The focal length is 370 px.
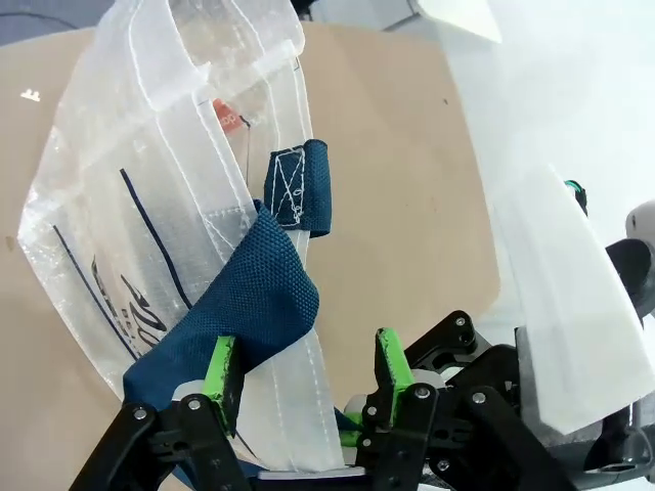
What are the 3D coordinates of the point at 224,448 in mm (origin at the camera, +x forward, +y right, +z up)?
(82, -26, -50)

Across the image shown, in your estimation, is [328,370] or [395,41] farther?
[395,41]

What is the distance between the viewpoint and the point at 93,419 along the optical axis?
27.1 centimetres

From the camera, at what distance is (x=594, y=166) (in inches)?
39.47

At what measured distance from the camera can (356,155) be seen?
513 millimetres

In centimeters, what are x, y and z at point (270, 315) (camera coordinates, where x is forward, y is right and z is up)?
(12.7, -2.0, -2.3)

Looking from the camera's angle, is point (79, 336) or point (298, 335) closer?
point (298, 335)

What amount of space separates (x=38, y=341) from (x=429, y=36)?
1601 millimetres

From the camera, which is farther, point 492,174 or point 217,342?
point 492,174

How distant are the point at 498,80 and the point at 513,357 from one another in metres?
1.35

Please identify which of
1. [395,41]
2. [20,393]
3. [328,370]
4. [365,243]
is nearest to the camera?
[20,393]

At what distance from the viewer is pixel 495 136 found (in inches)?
49.67

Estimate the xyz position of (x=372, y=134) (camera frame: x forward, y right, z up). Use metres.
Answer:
(0.537, 0.068, 0.175)

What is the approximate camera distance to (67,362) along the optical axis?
10.36 inches

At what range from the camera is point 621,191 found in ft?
3.11

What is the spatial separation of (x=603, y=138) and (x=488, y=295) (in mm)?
752

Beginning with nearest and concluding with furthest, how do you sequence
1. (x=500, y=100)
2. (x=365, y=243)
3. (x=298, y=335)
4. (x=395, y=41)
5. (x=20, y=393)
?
(x=298, y=335), (x=20, y=393), (x=365, y=243), (x=395, y=41), (x=500, y=100)

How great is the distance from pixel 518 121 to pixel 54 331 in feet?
4.66

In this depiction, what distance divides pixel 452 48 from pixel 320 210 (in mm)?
1466

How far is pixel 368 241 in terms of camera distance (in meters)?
0.52

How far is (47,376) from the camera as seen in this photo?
0.816 feet

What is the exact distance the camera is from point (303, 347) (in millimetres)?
129

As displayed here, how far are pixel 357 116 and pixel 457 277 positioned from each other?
358 millimetres
